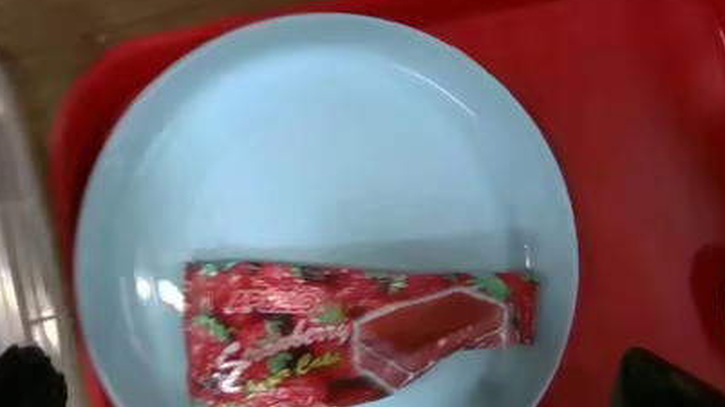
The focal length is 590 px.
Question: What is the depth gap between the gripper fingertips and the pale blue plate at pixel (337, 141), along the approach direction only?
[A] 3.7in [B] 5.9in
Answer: B

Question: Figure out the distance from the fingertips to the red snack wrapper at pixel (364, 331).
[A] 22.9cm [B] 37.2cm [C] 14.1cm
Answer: C

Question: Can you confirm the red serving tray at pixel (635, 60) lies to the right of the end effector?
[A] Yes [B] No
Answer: A

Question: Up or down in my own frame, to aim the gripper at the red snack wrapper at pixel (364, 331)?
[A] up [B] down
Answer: B

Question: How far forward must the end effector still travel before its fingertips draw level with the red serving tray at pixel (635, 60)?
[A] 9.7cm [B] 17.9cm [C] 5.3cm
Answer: B

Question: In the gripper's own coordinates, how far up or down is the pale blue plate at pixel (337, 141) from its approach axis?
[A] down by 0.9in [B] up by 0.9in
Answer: A

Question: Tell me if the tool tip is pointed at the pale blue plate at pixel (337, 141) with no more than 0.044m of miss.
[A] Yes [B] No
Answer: A

